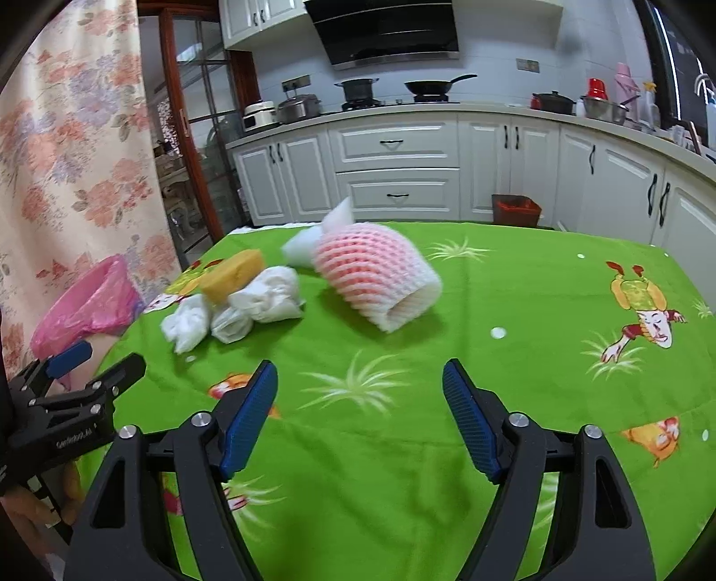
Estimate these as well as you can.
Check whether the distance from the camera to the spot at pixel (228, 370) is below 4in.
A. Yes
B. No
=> B.
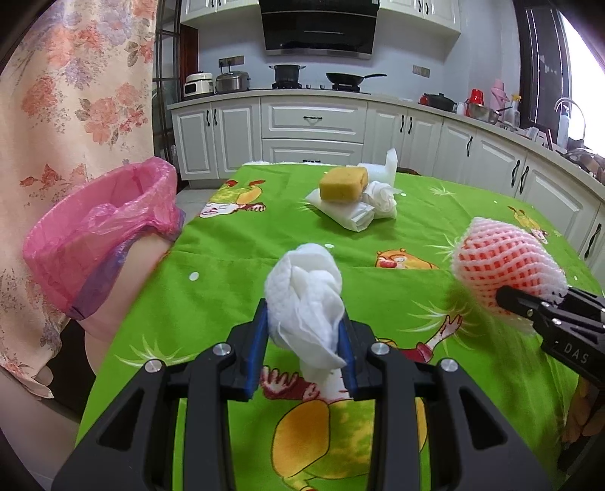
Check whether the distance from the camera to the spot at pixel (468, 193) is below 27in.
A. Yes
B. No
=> A.
